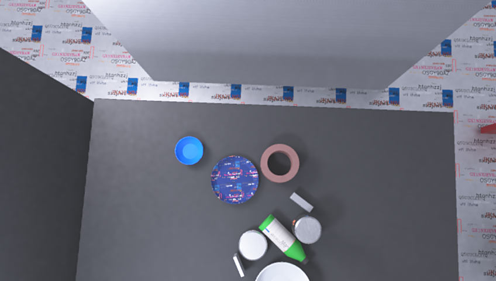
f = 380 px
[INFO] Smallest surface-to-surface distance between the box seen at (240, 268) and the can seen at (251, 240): 1 centimetre
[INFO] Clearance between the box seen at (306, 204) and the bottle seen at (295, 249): 7 centimetres
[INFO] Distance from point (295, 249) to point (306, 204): 14 centimetres
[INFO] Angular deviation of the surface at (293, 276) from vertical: 59 deg
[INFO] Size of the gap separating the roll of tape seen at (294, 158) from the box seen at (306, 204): 4 centimetres
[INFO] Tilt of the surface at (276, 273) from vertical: 62 deg
